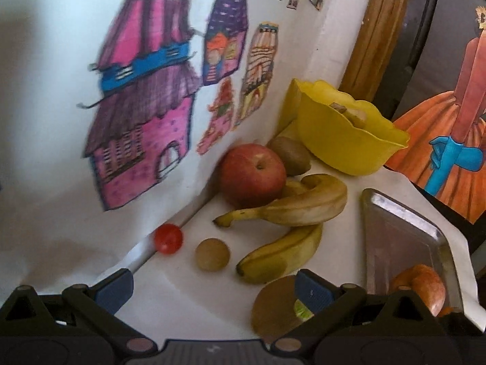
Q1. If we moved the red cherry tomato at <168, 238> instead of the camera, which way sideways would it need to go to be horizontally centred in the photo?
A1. right

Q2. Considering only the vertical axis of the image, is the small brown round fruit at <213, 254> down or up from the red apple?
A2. down

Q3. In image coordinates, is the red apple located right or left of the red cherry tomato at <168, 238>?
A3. right

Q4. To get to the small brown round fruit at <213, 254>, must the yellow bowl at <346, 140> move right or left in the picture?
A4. left

